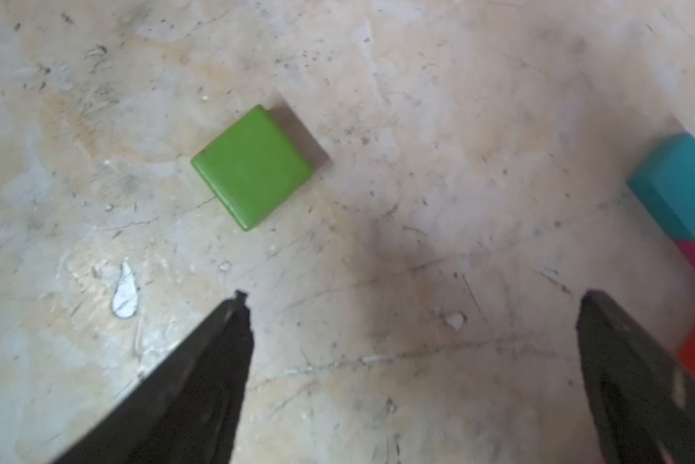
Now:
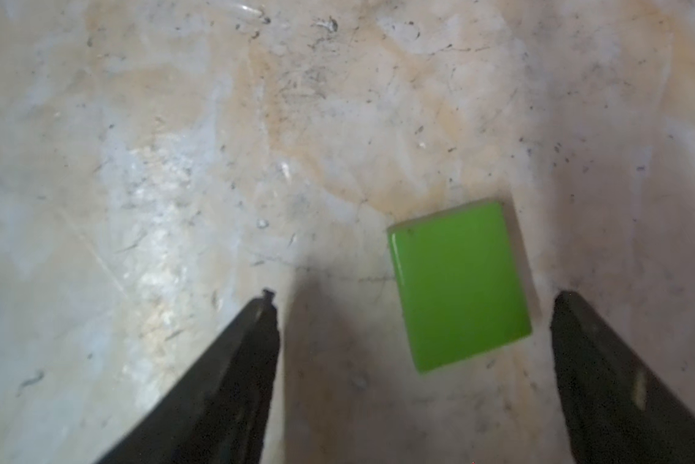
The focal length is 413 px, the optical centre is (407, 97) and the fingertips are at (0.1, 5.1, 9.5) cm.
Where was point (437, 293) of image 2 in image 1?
[238, 179]
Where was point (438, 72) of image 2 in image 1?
[197, 44]
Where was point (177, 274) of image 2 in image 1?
[57, 272]
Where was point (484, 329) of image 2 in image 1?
[277, 185]
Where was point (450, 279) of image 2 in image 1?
[243, 167]
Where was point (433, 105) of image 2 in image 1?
[204, 68]
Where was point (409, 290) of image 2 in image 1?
[217, 187]
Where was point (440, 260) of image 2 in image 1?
[233, 159]
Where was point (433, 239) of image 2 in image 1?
[222, 150]
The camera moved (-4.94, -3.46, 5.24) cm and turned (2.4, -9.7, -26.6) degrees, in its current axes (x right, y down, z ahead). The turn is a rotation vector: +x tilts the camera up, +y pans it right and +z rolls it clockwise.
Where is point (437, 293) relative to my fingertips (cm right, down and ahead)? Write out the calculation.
Match in image 1: (238, 179)
Lens distortion: small
Corrected for the turn = (238, 179) rotated by (-2.4, 9.7, 26.6) degrees = (291, 126)
Disparity in y = 126 − 293 = -167 px
Pixels from centre = 126 − 97 = 29 px
Depth = (focal length × move down − pixels from centre × move ahead) ÷ disparity = (413 × (-3.46) − 29 × 5.24) ÷ (-167) = (-1428.98 − 151.96) ÷ (-167) = -1580.94 ÷ (-167) = 9.5 cm
Right of the camera ≈ 0.7 cm
Down from the camera ≈ 4.2 cm
Offset = (right, down, depth) − fingertips = (0.7, 4.2, 9.5) − (0.1, 5.1, 9.5) = (0.6, -0.9, 0.0) cm
Between the fingers? yes
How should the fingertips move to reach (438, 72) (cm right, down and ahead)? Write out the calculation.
Match in image 1: (197, 44)
Lens distortion: small
Corrected for the turn = (197, 44) rotated by (-2.4, 9.7, 26.6) degrees = (316, -3)
Disparity in x = 316 − 438 = -122 px
Pixels from centre = 316 − 407 = -91 px
Depth = (focal length × move right − pixels from centre × move ahead) ÷ disparity = (413 × (-4.94) − (-91) × 5.24) ÷ (-122) = (-2040.22 − (-476.84)) ÷ (-122) = -1563.38 ÷ (-122) = 12.8 cm
Right of the camera = (x − centre x) × depth ÷ focal length = (438 − 407) × 12.8 ÷ 413 = 1.0 cm
Down from the camera = (y − centre y) × depth ÷ focal length = (72 − 97) × 12.8 ÷ 413 = -0.8 cm
Offset = (right, down, depth) − fingertips = (1.0, -0.8, 12.8) − (0.1, 5.1, 9.5) = (0.9, -5.9, 3.3) cm
Between the fingers? no
